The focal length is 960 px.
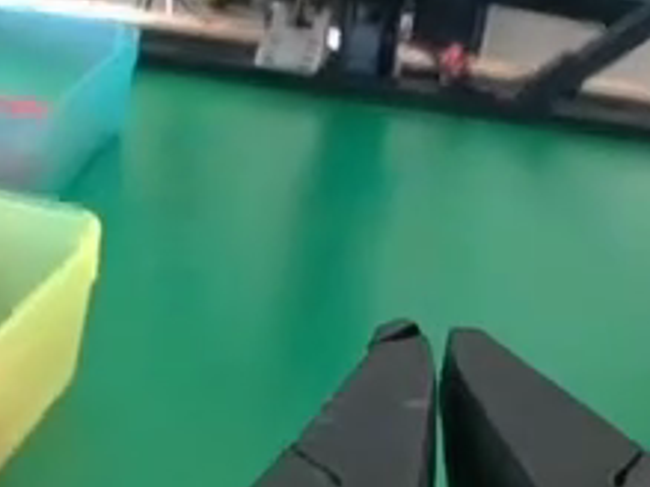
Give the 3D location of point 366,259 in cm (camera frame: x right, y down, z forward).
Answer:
(2.6, 1.0, 60.0)

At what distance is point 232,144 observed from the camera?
2.350 feet

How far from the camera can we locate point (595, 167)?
0.765 metres

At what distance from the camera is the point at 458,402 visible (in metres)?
0.091

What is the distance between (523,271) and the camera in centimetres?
61.2

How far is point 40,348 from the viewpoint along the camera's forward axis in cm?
37.4

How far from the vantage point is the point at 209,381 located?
0.474m

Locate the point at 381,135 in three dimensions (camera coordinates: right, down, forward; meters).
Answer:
(0.046, -0.087, 0.770)

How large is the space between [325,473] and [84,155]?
598mm

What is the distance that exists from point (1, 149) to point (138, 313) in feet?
0.413

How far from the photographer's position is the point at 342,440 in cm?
7.7

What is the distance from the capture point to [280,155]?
2.336 ft

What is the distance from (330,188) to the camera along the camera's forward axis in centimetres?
67.4

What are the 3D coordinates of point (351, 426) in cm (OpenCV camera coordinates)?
(0.2, 1.5, 8.0)

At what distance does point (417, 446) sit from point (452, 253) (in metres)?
0.548
